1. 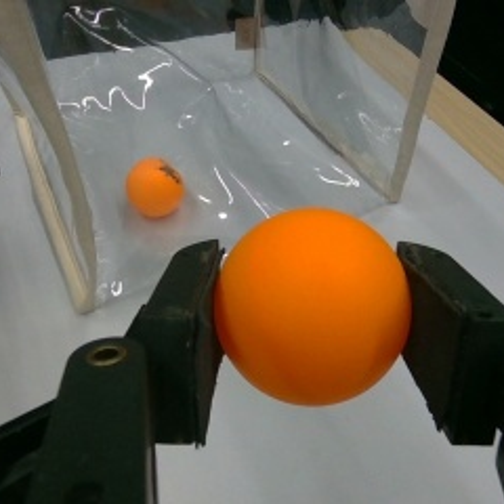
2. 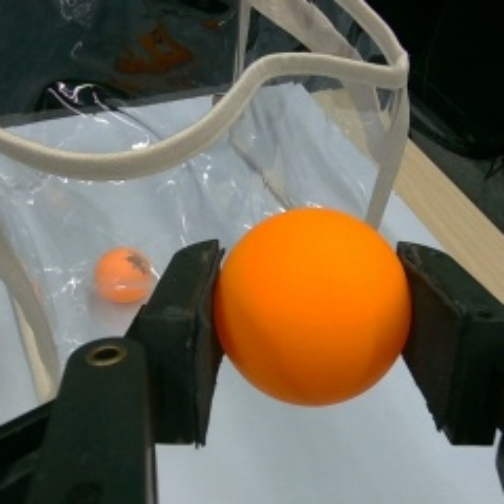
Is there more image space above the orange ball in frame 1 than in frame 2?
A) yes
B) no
B) no
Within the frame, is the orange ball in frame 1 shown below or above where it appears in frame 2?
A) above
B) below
A) above
